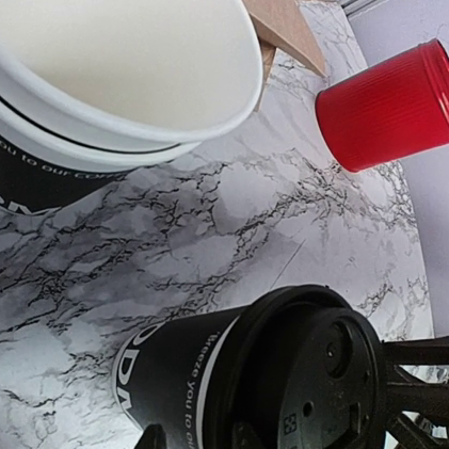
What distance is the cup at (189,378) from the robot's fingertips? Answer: 2.3 centimeters
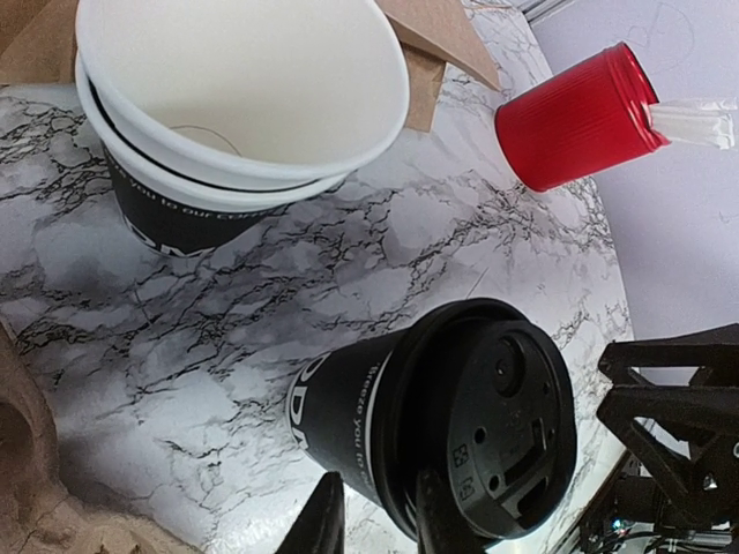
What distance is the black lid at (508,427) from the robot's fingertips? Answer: 4.3 centimeters
